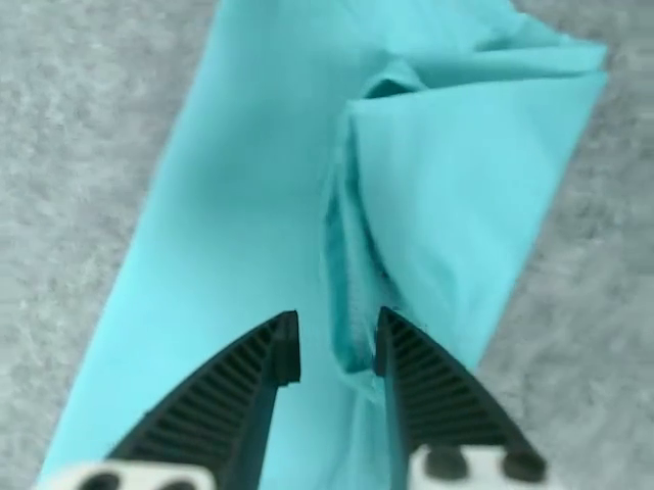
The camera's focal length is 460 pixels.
distance camera point (627,132)
A: 160 millimeters
B: 76 millimeters
C: 110 millimeters
D: 52 millimeters

A

From the camera, how far is point (217,276)?
A: 191 millimeters
B: 127 millimeters
C: 84 millimeters

A

Along the viewing direction, how far away is point (150,316)?
A: 721 millimeters
B: 104 millimeters
C: 378 millimeters
D: 198 millimeters

D

What's the distance from my viewpoint to point (78,298)?
A: 131 millimeters
B: 204 millimeters
C: 54 millimeters
D: 84 millimeters

B

Estimate the camera's range to point (324,335).
A: 183 millimeters
B: 1680 millimeters
C: 802 millimeters
D: 383 millimeters

A

Need depth of point (24,243) from the camera.
A: 123 millimeters
B: 207 millimeters

B

What's the z-distance of point (161,320) from the camera?
A: 100 millimeters
B: 197 millimeters

B

